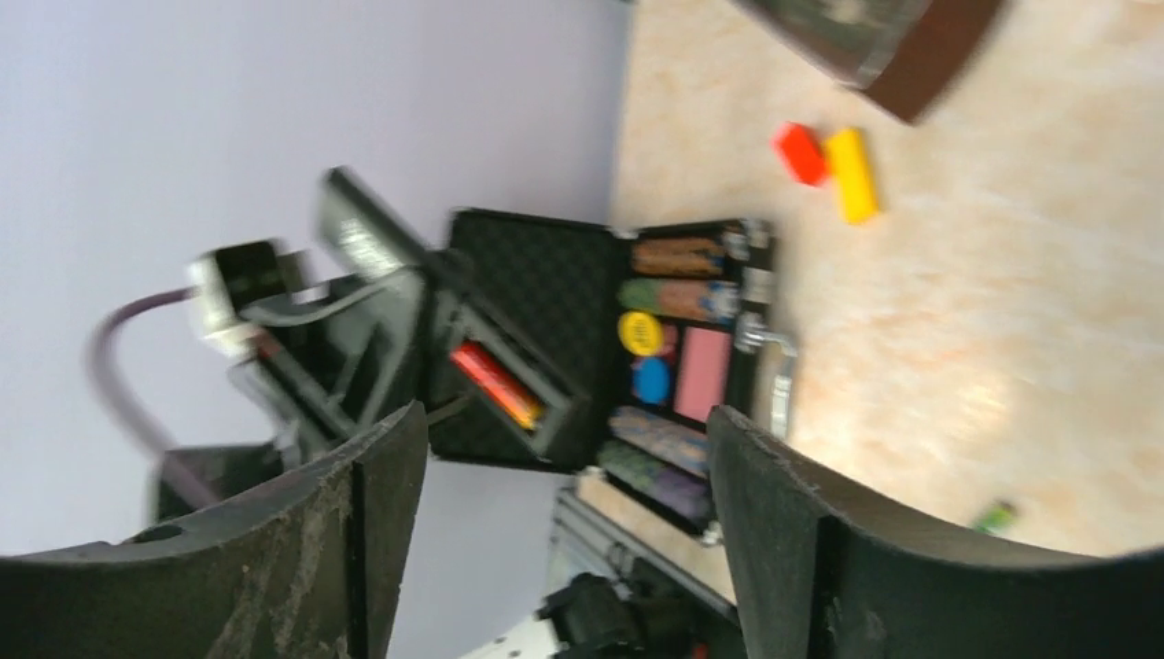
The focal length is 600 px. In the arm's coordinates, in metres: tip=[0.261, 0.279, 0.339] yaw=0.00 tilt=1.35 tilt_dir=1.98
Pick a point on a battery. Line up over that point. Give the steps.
Battery: pixel (471, 356)
Going straight down, the gripper lands at: (1126, 447)
Gap right in the image ≈ -0.085 m
Gap up in the image ≈ 0.031 m
Image right, in the arm's axes = (cos(yaw), sin(yaw)) = (cos(0.00), sin(0.00)) = (1.000, 0.000)
Image up, in the arm's axes = (-sin(yaw), cos(yaw)) = (0.000, 1.000)
Move = gap right × image right + gap up × image up = -0.085 × (1.000, 0.000) + 0.031 × (0.000, 1.000) = (-0.085, 0.031) m
Target = tip + move = (0.261, 0.279) + (-0.085, 0.031) = (0.176, 0.310) m
Length of the move = √((-0.085)² + 0.031²) = 0.090 m
Already lined up (within 0.02 m)? 0.090 ≥ 0.02, so no
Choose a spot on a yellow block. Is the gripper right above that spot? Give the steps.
Yellow block: pixel (846, 154)
Going straight down, the gripper lands at: (1126, 447)
Gap right in the image ≈ -0.129 m
Gap up in the image ≈ 0.232 m
Image right, in the arm's axes = (cos(yaw), sin(yaw)) = (cos(0.00), sin(0.00)) = (1.000, 0.000)
Image up, in the arm's axes = (-sin(yaw), cos(yaw)) = (0.000, 1.000)
Move = gap right × image right + gap up × image up = -0.129 × (1.000, 0.000) + 0.232 × (0.000, 1.000) = (-0.129, 0.232) m
Target = tip + move = (0.261, 0.279) + (-0.129, 0.232) = (0.132, 0.511) m
Length of the move = √((-0.129)² + 0.232²) = 0.265 m
Lined up (within 0.02 m)? 0.265 ≥ 0.02, so no
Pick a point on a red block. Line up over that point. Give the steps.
Red block: pixel (794, 143)
Going straight down, the gripper lands at: (1126, 447)
Gap right in the image ≈ -0.168 m
Gap up in the image ≈ 0.258 m
Image right, in the arm's axes = (cos(yaw), sin(yaw)) = (cos(0.00), sin(0.00)) = (1.000, 0.000)
Image up, in the arm's axes = (-sin(yaw), cos(yaw)) = (0.000, 1.000)
Move = gap right × image right + gap up × image up = -0.168 × (1.000, 0.000) + 0.258 × (0.000, 1.000) = (-0.168, 0.258) m
Target = tip + move = (0.261, 0.279) + (-0.168, 0.258) = (0.093, 0.537) m
Length of the move = √((-0.168)² + 0.258²) = 0.308 m
Already lined up (within 0.02 m)? 0.308 ≥ 0.02, so no
